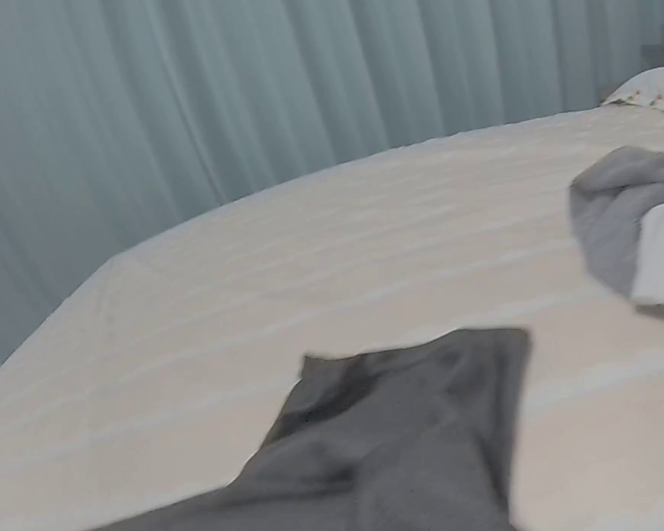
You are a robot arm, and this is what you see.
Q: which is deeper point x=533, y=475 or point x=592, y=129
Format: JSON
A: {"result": "point x=592, y=129"}
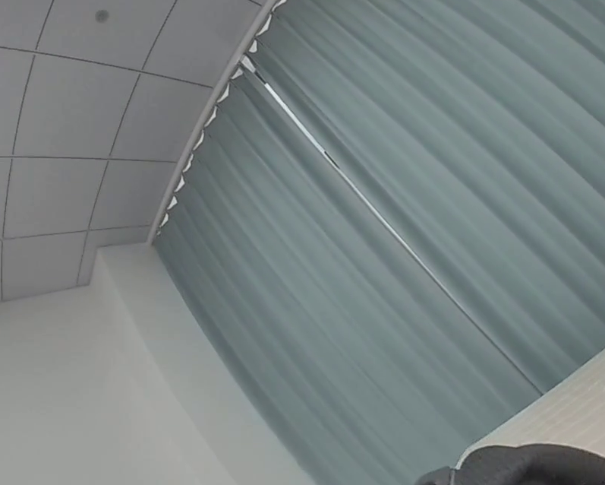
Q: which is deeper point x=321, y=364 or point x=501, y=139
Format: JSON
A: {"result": "point x=321, y=364"}
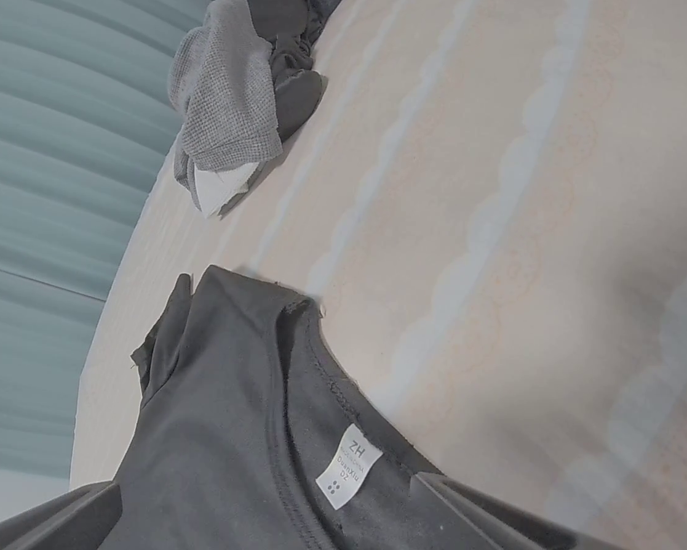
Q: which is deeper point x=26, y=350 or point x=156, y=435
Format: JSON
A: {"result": "point x=26, y=350"}
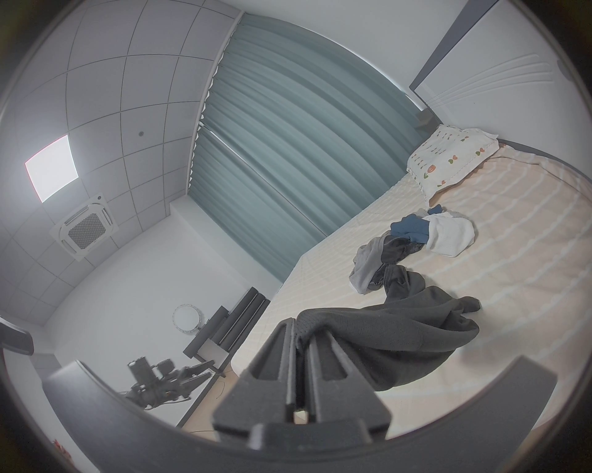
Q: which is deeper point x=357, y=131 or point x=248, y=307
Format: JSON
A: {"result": "point x=248, y=307"}
